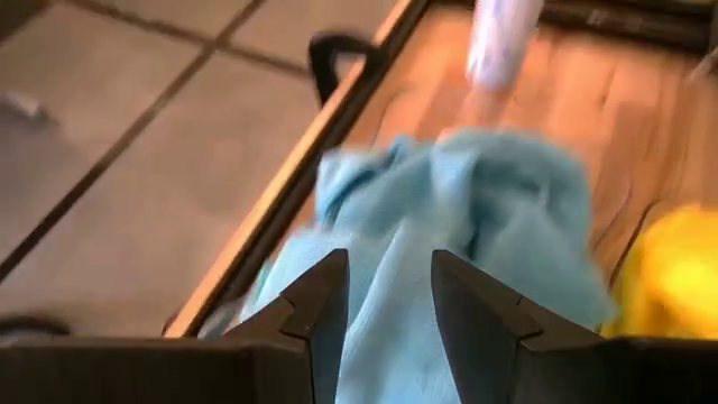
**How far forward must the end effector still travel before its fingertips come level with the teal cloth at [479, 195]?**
I'd say 99mm.

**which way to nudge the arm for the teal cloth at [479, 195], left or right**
I'm going with right.

